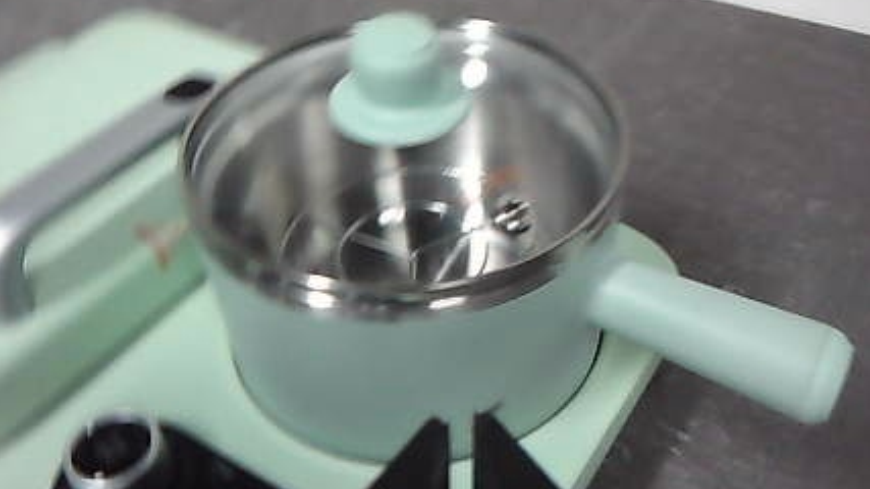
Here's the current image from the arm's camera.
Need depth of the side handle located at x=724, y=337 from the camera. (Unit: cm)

29.5 centimeters.

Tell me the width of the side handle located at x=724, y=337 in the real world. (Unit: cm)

2.9 centimeters.

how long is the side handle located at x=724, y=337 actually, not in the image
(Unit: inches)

3.2 inches.

